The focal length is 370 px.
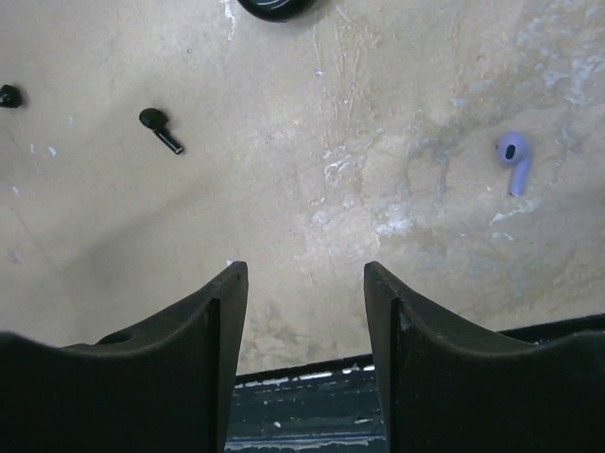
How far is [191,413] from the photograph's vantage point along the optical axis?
78 millimetres

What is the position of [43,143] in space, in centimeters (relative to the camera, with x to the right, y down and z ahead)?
(-20.5, -6.8, 28.4)

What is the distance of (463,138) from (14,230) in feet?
1.280

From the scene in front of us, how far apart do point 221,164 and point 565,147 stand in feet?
0.615

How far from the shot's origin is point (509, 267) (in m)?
0.201

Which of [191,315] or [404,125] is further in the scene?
[404,125]

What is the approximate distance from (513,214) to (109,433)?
0.641 feet

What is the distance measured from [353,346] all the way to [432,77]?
18.0 cm

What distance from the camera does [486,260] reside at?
204mm

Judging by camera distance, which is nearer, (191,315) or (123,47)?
(191,315)

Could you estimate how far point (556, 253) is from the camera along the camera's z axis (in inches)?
7.49

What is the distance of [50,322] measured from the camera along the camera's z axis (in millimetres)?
390

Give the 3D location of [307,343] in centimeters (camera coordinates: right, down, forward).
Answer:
(-0.1, 8.4, 27.5)

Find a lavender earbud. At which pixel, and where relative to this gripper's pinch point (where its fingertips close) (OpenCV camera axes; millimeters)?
(512, 159), offset (93, -49, 17)

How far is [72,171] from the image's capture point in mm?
286

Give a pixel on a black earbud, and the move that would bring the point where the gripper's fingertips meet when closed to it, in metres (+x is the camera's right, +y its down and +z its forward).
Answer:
[162,128], offset (-0.093, -0.082, 0.087)

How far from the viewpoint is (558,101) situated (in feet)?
0.537

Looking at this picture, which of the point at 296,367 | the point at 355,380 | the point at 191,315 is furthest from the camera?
the point at 296,367

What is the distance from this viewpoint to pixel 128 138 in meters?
0.254
